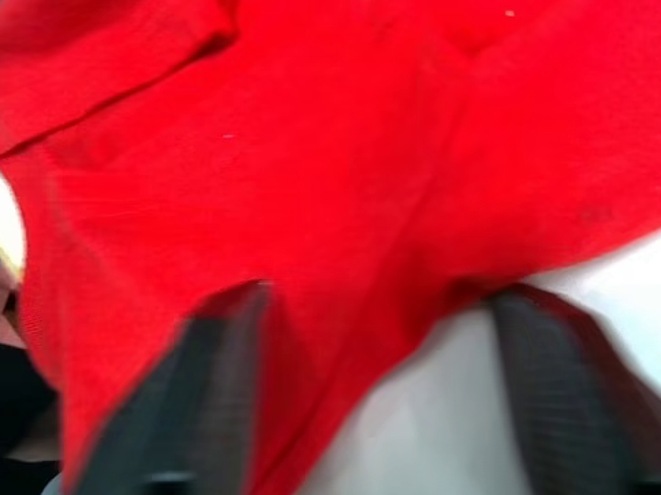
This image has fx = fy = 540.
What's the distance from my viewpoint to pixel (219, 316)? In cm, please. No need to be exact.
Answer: Roughly 8 centimetres
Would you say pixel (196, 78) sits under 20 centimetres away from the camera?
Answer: Yes
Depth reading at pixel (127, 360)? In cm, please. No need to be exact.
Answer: Roughly 11 centimetres
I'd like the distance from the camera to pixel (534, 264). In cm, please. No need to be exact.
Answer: Roughly 9 centimetres
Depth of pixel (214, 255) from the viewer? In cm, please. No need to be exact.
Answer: Roughly 11 centimetres
